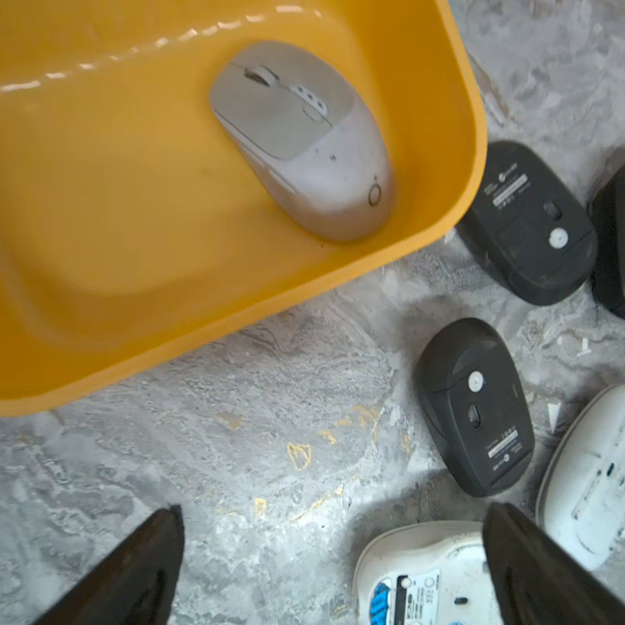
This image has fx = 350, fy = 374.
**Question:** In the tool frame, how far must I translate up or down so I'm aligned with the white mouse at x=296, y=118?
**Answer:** up: 9.2 cm

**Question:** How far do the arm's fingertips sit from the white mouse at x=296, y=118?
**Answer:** roughly 15.2 cm

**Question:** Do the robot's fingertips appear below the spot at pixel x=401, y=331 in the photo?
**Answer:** yes

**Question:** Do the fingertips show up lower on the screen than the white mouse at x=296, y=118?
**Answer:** yes

